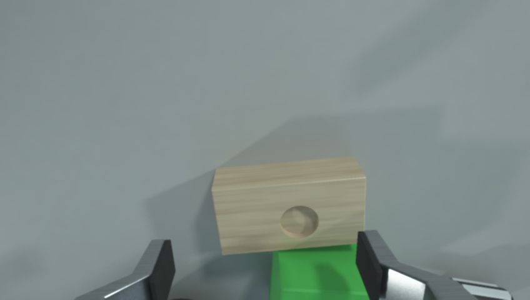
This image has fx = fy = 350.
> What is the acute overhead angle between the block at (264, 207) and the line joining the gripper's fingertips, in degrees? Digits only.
3
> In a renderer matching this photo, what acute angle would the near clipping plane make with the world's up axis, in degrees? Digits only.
66
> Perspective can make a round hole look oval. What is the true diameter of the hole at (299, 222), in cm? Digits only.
2.0
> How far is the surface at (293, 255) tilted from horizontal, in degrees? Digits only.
90
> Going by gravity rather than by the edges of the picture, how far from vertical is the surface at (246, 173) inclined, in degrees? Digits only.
0
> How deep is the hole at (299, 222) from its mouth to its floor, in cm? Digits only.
0.4
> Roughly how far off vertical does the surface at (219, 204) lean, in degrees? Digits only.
90
